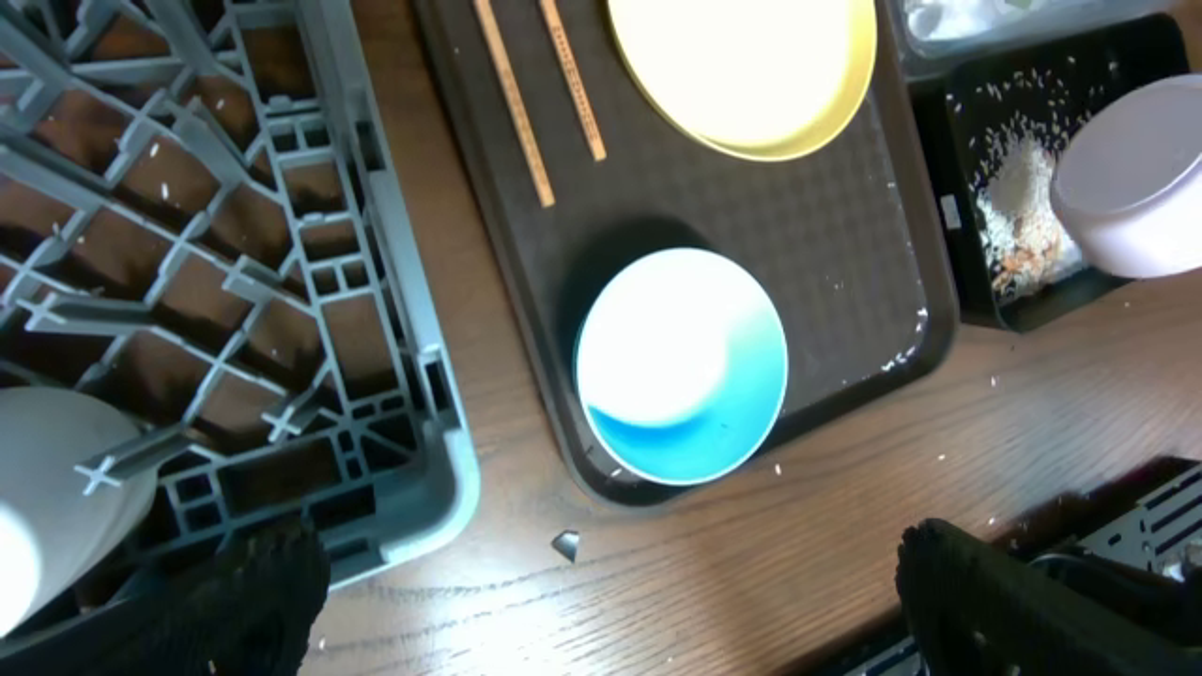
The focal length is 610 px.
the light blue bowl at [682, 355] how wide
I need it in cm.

11.5cm.

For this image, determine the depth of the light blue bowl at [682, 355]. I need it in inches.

14.1in.

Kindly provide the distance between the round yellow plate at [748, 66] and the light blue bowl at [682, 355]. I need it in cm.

18.6cm.

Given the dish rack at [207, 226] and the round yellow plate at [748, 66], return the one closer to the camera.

The dish rack.

